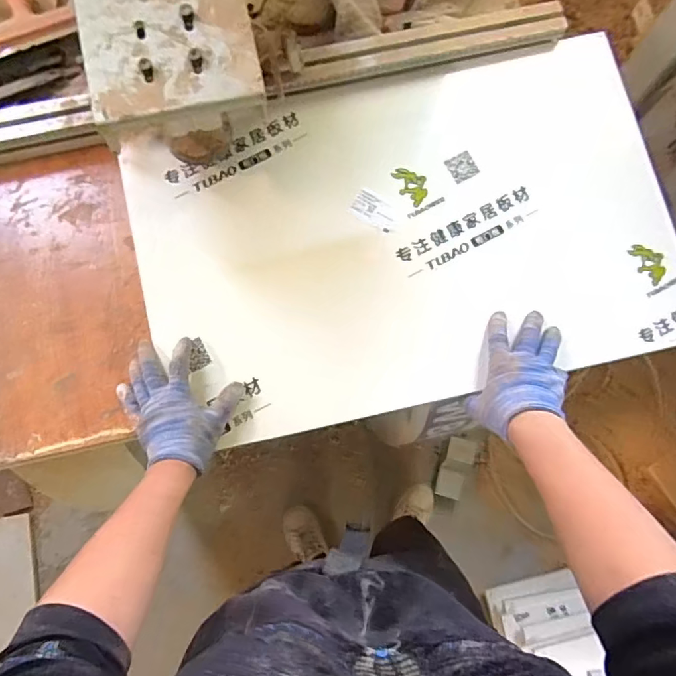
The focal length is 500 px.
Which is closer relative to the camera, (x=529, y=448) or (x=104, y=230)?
(x=529, y=448)

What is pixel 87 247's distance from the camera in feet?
2.15

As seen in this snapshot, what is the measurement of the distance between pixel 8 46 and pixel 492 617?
59.28 inches

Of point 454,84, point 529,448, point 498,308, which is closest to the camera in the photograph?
point 529,448

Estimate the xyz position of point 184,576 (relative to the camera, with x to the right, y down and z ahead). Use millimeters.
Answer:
(-437, 679, 1349)

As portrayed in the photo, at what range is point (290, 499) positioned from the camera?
141.5cm

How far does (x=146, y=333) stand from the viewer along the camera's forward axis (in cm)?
62.0

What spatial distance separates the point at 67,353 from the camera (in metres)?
0.62

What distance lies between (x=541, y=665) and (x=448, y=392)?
365 mm

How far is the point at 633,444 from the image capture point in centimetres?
144.0

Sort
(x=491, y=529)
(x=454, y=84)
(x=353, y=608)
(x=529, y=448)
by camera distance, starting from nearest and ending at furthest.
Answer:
(x=353, y=608) → (x=529, y=448) → (x=454, y=84) → (x=491, y=529)

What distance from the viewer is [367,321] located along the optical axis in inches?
24.75

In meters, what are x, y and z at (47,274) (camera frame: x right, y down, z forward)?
(-0.378, -0.080, 0.645)

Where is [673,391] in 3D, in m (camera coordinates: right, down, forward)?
(0.962, 0.163, 1.492)

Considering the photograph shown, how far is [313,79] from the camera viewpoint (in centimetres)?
68.9

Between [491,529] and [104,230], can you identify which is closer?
[104,230]

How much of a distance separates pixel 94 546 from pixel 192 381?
218 millimetres

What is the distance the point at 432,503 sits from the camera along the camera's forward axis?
131.4 centimetres

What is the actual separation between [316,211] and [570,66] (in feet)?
1.28

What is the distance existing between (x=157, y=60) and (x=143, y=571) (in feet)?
1.56

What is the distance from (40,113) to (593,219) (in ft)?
2.39

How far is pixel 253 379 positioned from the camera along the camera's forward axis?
23.46 inches

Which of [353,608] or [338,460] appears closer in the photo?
[353,608]
